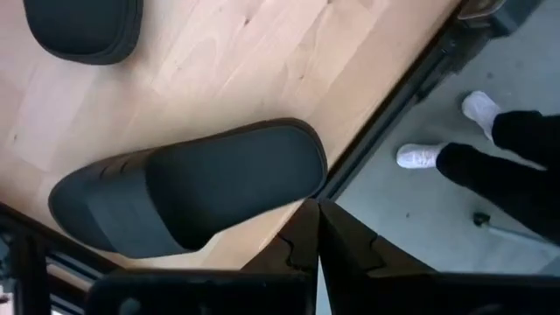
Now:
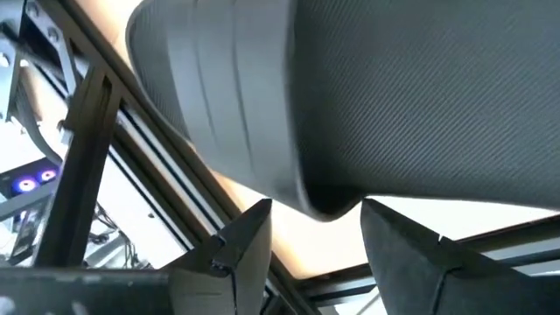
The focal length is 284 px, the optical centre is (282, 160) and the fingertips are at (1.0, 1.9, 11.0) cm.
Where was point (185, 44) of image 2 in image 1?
[98, 198]
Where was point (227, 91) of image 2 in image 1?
[127, 212]
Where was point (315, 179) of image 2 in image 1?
[184, 236]
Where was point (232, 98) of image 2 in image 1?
[130, 214]
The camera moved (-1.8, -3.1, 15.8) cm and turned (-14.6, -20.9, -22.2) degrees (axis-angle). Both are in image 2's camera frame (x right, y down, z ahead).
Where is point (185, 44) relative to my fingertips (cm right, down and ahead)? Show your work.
Same point in image 1: (98, 198)
Lens distortion: too large to triangulate
Estimated depth: about 11.2 cm
Right of the camera = (x - centre x) * depth / focal length = (185 - 282) * 11.2 / 284 = -3.8 cm
Down from the camera = (y - centre y) * depth / focal length = (44 - 160) * 11.2 / 284 = -4.6 cm
Offset = (right, down, depth) - fingertips = (-3.8, -4.6, 11.2) - (1.0, 1.9, 11.0) = (-4.8, -6.5, 0.2) cm
Is that point where the fingertips would close? no
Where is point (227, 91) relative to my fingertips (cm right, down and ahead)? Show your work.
Same point in image 1: (127, 212)
Lens distortion: small, but the point shifts too little to triangulate reliably
Estimated depth: about 10.4 cm
Right of the camera = (x - centre x) * depth / focal length = (227 - 282) * 10.4 / 284 = -2.0 cm
Down from the camera = (y - centre y) * depth / focal length = (91 - 160) * 10.4 / 284 = -2.5 cm
Offset = (right, down, depth) - fingertips = (-2.0, -2.5, 10.4) - (1.0, 1.9, 11.0) = (-3.0, -4.4, -0.6) cm
Is that point where the fingertips would close? no
